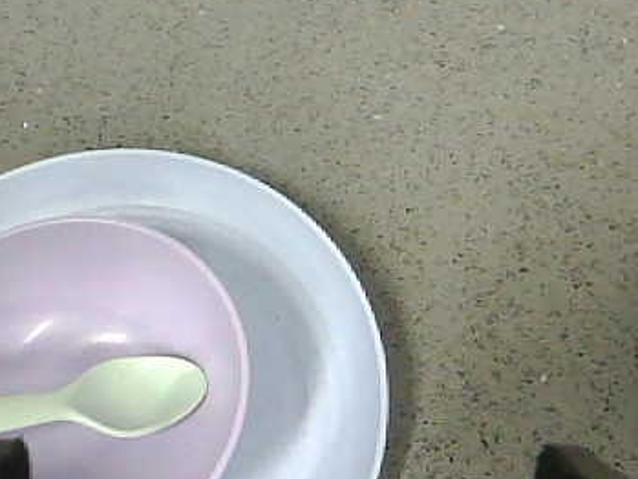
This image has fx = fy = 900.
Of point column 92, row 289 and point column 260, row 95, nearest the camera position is point column 92, row 289.
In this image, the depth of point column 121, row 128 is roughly 44.1 cm.
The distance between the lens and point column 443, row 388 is 37.0 cm.
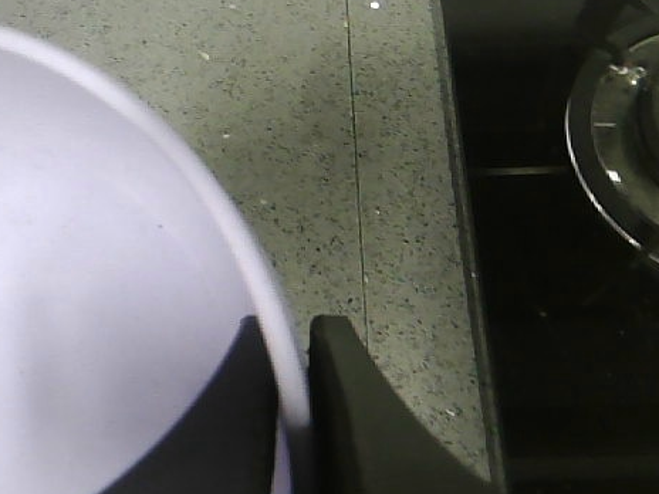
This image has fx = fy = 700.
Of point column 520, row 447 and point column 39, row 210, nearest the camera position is point column 39, row 210.
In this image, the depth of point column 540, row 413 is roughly 35.1 cm.
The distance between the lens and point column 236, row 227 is 10.2 cm.
